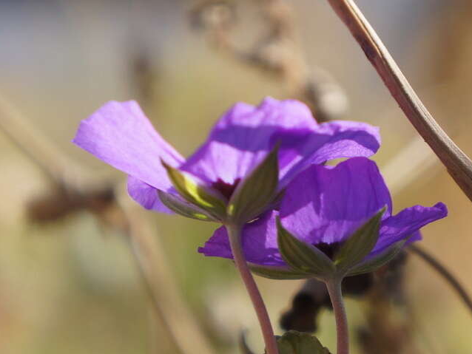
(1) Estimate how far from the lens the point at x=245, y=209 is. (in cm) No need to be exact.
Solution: 10
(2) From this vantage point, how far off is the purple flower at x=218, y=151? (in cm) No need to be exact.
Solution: 10
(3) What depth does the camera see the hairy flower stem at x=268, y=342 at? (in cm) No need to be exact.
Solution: 10
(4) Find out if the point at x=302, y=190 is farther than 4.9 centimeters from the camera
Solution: yep
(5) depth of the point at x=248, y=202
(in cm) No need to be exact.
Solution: 10
